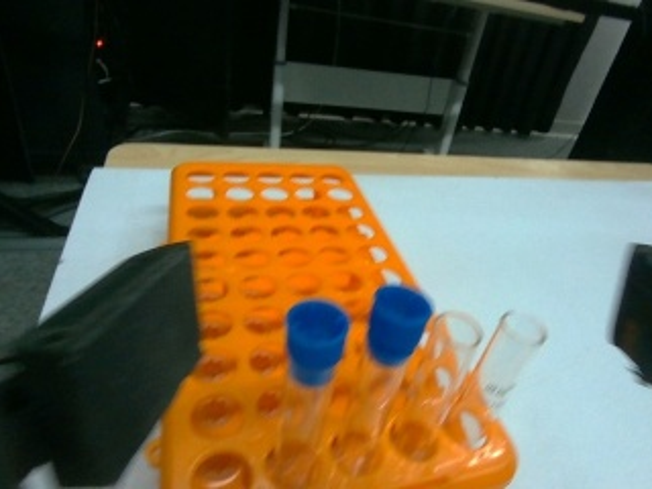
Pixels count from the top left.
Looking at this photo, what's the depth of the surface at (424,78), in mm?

Somewhere near 1784mm.

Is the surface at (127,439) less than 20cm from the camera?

yes

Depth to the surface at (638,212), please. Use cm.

Somewhere near 46.7cm.

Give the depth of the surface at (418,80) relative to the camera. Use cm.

178.7cm, roughly.

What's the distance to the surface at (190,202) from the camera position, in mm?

It's about 271mm away.

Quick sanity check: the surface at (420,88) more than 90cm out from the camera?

yes

